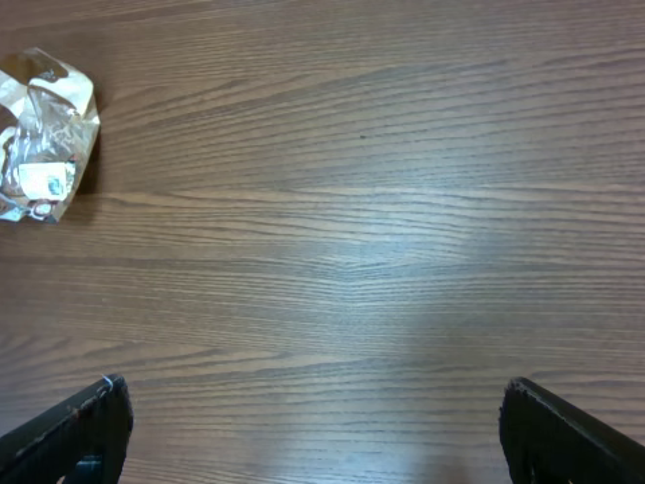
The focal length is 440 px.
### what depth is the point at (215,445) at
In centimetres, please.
43.9 cm.

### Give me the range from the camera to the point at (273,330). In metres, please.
0.436 m.

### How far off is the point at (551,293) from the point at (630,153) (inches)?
5.5 in.

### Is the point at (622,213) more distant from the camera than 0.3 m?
Yes.

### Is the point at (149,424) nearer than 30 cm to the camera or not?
No.

